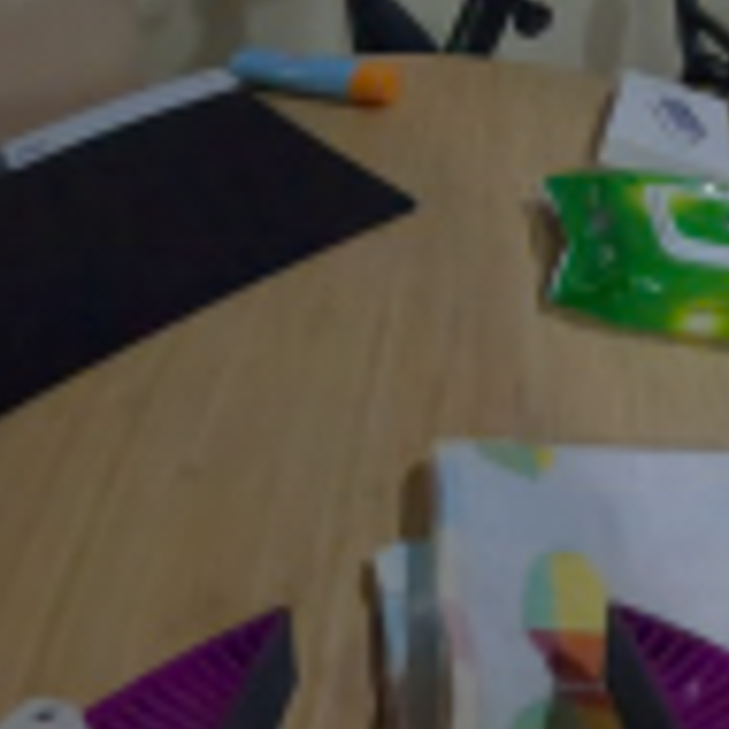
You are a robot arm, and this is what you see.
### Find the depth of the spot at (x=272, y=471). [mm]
261 millimetres

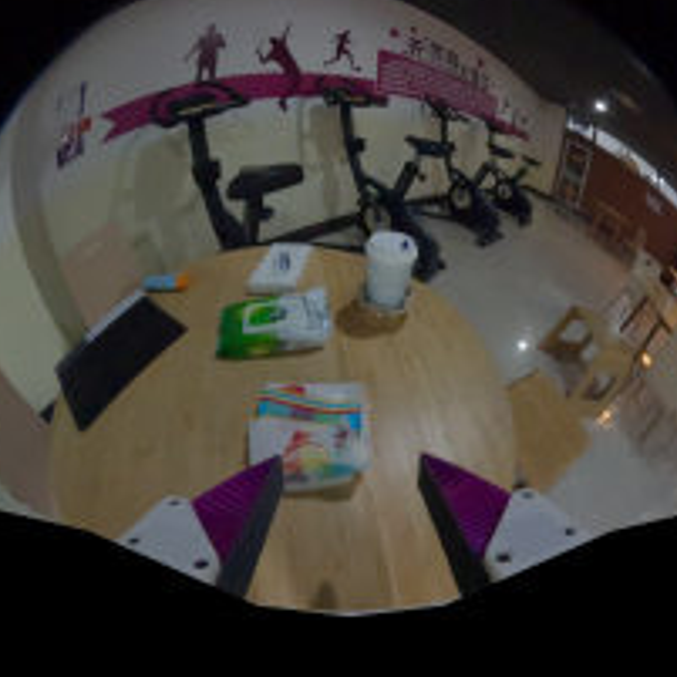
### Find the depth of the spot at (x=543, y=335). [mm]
1790 millimetres

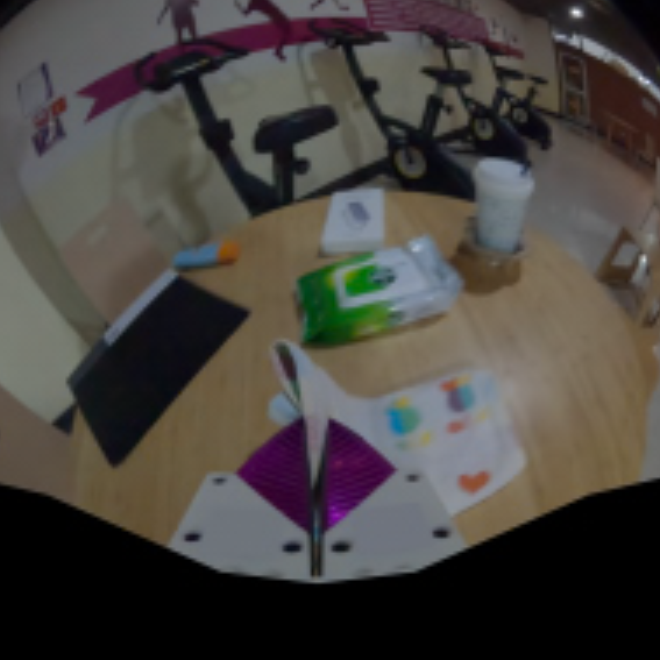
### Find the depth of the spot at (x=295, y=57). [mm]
1409 millimetres

